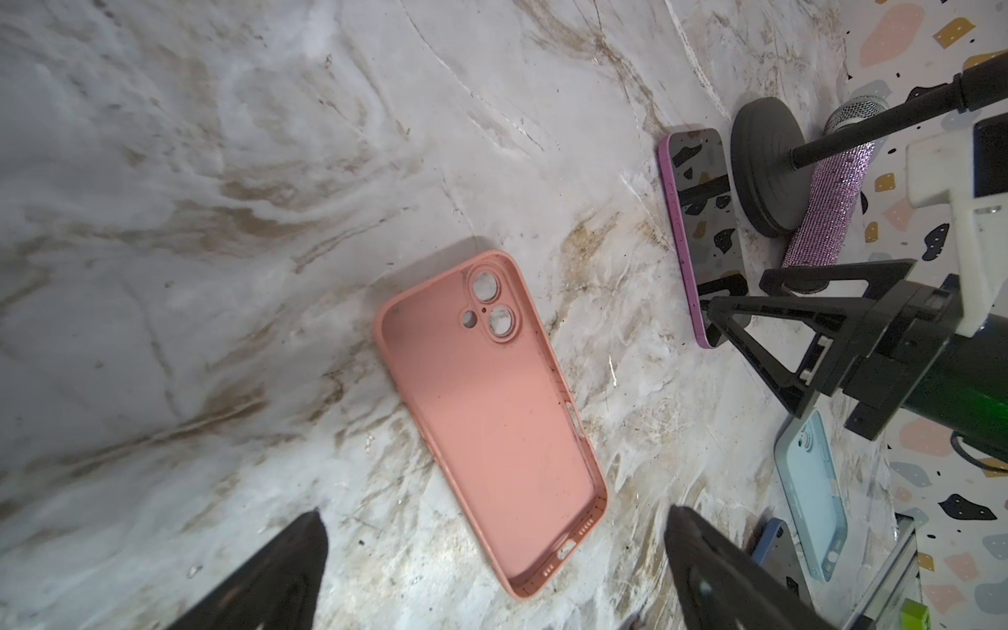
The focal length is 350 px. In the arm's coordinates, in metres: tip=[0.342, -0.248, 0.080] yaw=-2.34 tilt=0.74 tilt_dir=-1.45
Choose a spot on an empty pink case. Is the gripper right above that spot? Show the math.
Empty pink case: at (486, 416)
Spot straight below the gripper: (412, 470)
Error right in the image ≈ 0.036 m
Error up in the image ≈ 0.019 m
Image right, in the arm's axes = (cos(yaw), sin(yaw)) = (cos(-2.34), sin(-2.34)) = (-0.696, -0.718)
Image up, in the arm's axes = (-sin(yaw), cos(yaw)) = (0.718, -0.696)
Move = error right × image right + error up × image up = 0.036 × (-0.696, -0.718) + 0.019 × (0.718, -0.696) = (-0.011, -0.039) m
Target = tip + move = (0.342, -0.248) + (-0.011, -0.039) = (0.331, -0.287) m
Distance to move = √((-0.011)² + (-0.039)²) = 0.041 m
Lined up (within 0.02 m)? 0.041 ≥ 0.02, so no
